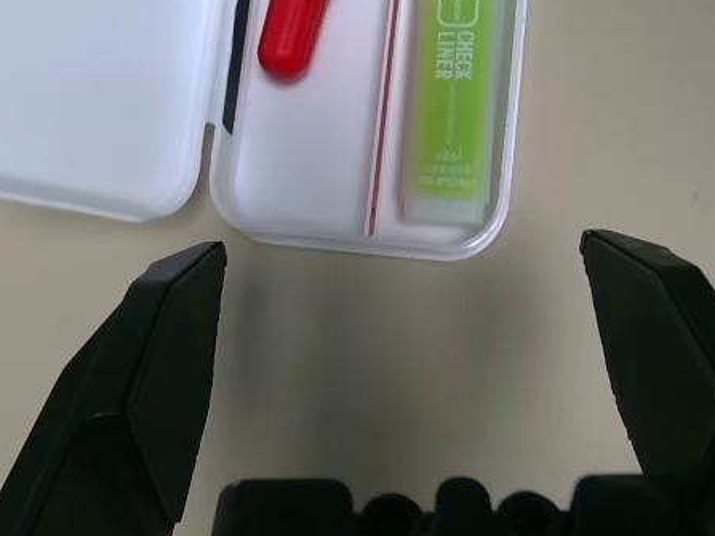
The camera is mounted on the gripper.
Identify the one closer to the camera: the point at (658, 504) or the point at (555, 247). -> The point at (658, 504)
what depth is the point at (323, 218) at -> Approximately 190 millimeters
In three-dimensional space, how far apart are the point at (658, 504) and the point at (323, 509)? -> Approximately 35 millimeters
